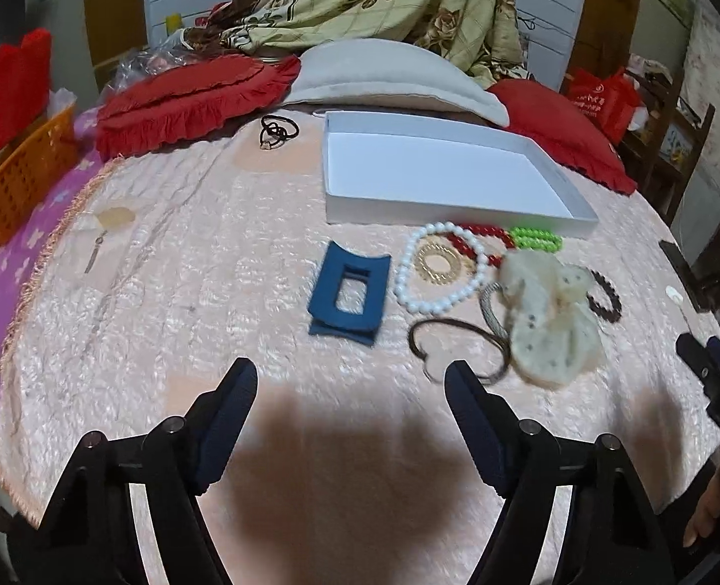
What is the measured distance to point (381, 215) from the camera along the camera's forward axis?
277 mm

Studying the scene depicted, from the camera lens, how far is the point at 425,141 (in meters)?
0.41

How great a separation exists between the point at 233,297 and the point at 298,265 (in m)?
0.06

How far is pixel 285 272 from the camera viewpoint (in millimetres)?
241

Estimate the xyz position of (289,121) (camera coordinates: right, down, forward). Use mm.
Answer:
(-104, -257, 402)

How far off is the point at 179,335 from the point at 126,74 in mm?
890

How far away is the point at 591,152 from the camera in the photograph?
1.433 feet

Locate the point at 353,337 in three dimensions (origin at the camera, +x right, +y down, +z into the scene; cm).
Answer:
(-0.4, 3.0, 20.9)

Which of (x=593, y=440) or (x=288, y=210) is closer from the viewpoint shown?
(x=593, y=440)

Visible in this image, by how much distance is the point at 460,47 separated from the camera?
2.502 feet

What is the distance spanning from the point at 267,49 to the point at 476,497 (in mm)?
1033

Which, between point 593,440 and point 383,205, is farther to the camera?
point 383,205

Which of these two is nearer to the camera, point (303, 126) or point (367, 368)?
point (367, 368)

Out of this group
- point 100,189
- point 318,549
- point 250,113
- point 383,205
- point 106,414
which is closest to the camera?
point 318,549

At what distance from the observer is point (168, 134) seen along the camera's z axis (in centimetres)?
33.4

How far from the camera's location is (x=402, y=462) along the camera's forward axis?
0.16 m

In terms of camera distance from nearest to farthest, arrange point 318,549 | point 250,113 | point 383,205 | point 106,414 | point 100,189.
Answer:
point 318,549, point 106,414, point 383,205, point 100,189, point 250,113

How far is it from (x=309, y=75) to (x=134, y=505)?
1.886 ft

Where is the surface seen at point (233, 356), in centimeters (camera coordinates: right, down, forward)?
(-8.5, 4.4, 19.3)

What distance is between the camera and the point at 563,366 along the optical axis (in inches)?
7.24

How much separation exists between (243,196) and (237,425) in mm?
267

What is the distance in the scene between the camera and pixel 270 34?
2.077ft

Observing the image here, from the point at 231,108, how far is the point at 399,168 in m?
0.25
